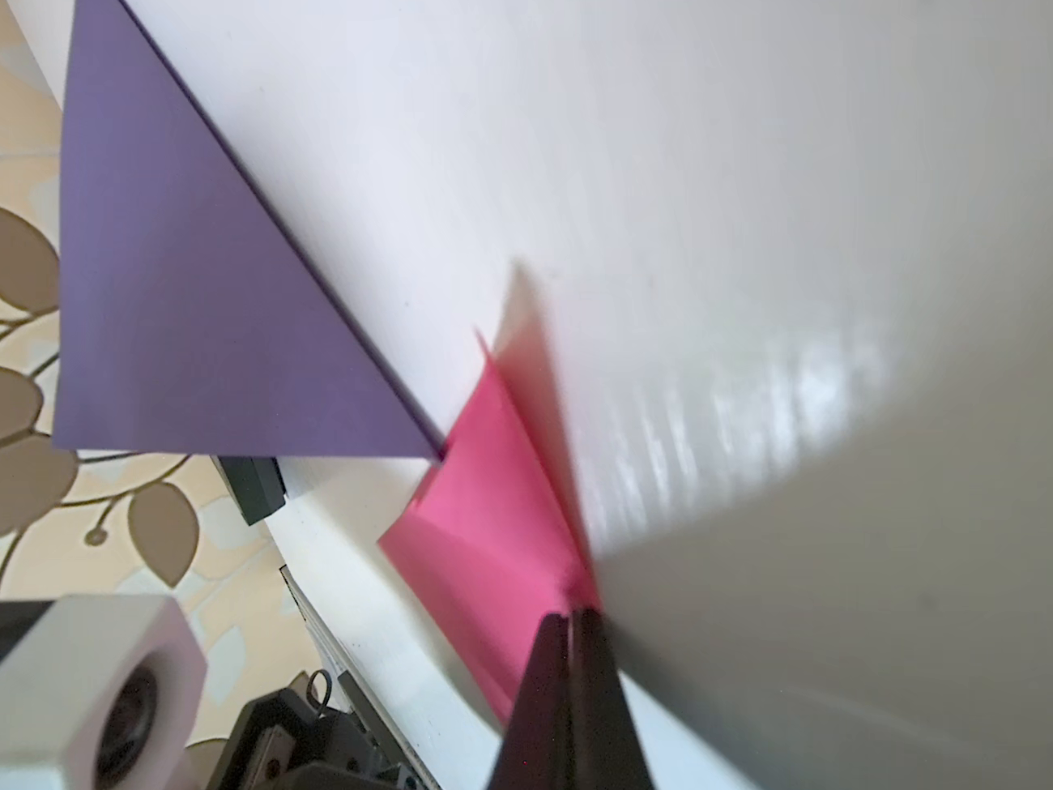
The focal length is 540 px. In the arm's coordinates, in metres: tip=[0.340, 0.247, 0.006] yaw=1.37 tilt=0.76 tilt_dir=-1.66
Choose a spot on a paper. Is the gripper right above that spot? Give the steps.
Paper: at (216, 356)
Going straight down, the gripper lands at: (577, 636)
Error right in the image ≈ -0.107 m
Error up in the image ≈ 0.017 m
Image right, in the arm's axes = (cos(yaw), sin(yaw)) = (cos(1.37), sin(1.37)) = (0.199, 0.980)
Image up, in the arm's axes = (-sin(yaw), cos(yaw)) = (-0.980, 0.199)
Move = error right × image right + error up × image up = -0.107 × (0.199, 0.980) + 0.017 × (-0.980, 0.199) = (-0.038, -0.101) m
Target = tip + move = (0.340, 0.247) + (-0.038, -0.101) = (0.302, 0.146) m
Distance to move = √((-0.038)² + (-0.101)²) = 0.108 m
Lined up (within 0.02 m)? 0.108 ≥ 0.02, so no
